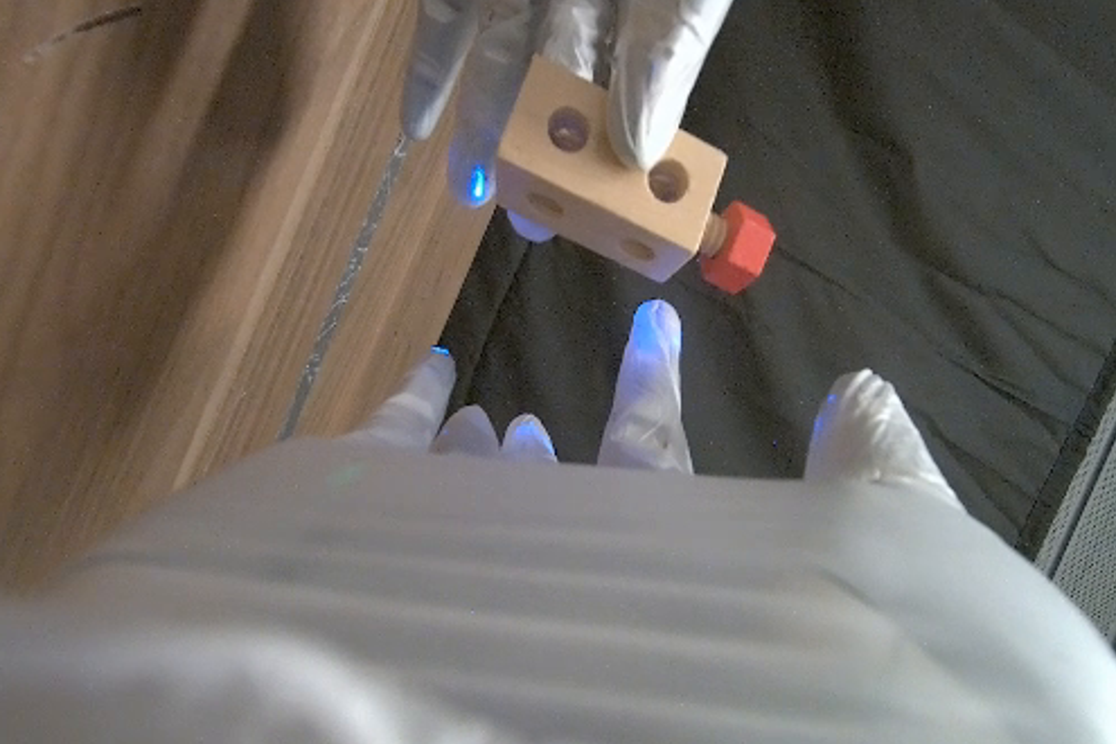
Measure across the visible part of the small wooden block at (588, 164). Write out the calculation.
True span ≈ 6.1 cm
Endpoints: (509, 124), (704, 222)
Span in the image = √((704 - 509)² + (222 - 124)²) = 218 px
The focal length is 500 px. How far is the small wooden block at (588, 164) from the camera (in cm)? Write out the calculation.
Depth = focal length · true span / span in the image = 500 · 6.1 / 218 = 14.0 cm
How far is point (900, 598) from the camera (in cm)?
6.1
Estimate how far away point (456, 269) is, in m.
0.569
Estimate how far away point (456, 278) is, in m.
0.583
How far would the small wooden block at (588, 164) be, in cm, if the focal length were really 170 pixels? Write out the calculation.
Depth = focal length · true span / span in the image = 170 · 6.1 / 218 = 4.8 cm
